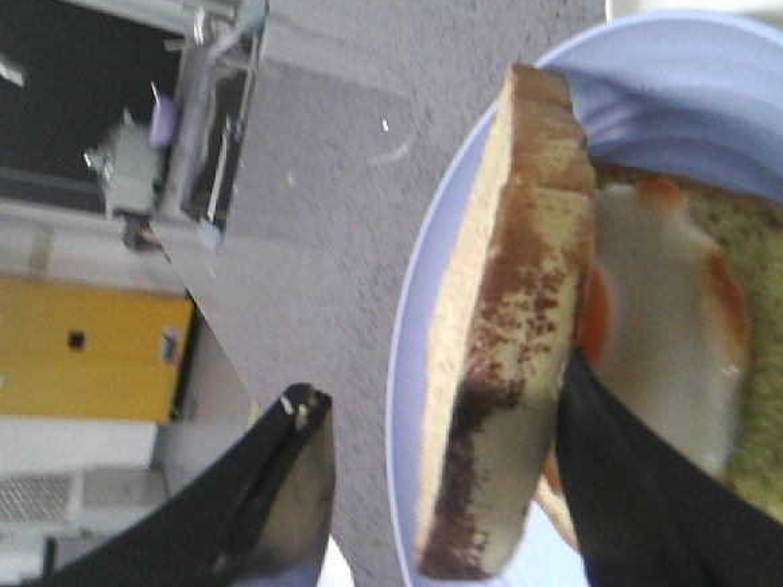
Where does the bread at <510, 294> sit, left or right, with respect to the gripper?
That's right.
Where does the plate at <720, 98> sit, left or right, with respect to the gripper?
That's right.
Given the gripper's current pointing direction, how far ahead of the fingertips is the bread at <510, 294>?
Roughly 5 mm ahead of the tips.
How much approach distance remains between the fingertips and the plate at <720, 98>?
Still 97 mm.
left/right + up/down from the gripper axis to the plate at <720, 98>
Move 80 mm to the right and 44 mm up.
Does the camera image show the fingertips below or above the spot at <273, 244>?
In the camera image, the fingertips are below the spot at <273, 244>.
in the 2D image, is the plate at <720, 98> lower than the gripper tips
No.
